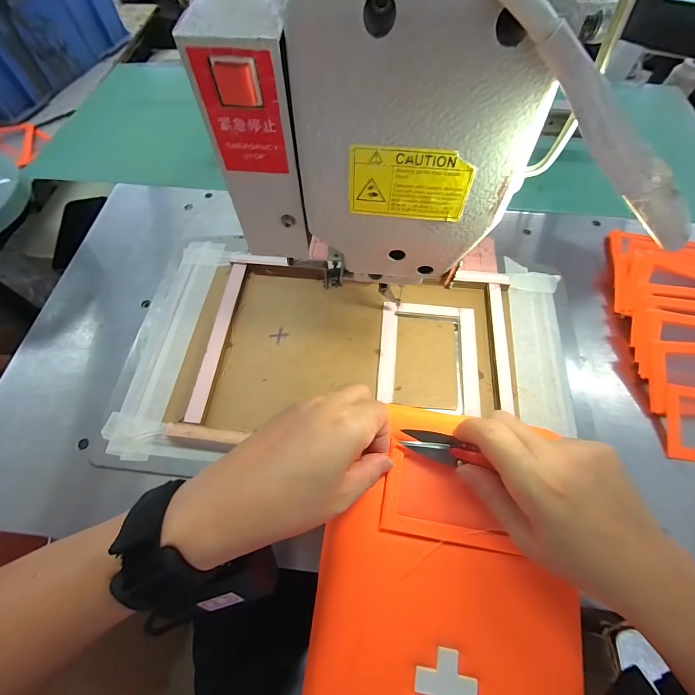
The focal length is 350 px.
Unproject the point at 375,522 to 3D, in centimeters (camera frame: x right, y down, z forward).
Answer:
(2.0, 12.6, 25.0)

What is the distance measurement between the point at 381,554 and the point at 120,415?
252mm

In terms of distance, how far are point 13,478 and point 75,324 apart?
14.8 centimetres

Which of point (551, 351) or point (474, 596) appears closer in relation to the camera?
point (474, 596)

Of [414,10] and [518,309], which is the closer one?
[414,10]

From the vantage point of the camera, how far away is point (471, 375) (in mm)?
328

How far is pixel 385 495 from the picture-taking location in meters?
0.255

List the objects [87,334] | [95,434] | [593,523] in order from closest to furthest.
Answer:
[593,523]
[95,434]
[87,334]

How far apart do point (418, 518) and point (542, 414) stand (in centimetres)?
15.1

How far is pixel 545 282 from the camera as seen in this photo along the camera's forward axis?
0.375 metres

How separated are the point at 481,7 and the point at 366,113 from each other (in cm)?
5.2

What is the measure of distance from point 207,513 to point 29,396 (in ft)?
0.899

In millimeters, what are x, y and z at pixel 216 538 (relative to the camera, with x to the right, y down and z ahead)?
(-66, 96, 175)

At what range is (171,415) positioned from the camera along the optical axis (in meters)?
0.311

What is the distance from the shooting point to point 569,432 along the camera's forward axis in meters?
0.304

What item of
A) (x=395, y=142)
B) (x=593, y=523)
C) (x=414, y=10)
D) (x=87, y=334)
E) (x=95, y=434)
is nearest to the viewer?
(x=414, y=10)

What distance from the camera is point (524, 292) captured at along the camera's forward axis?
1.210ft

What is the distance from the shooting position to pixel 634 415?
316 mm

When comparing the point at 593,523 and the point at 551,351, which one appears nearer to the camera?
the point at 593,523

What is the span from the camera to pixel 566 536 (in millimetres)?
192

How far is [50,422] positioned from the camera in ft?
1.032

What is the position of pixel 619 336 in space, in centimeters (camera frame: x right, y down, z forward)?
(27.9, -1.2, 35.7)

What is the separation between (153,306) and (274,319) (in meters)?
0.130
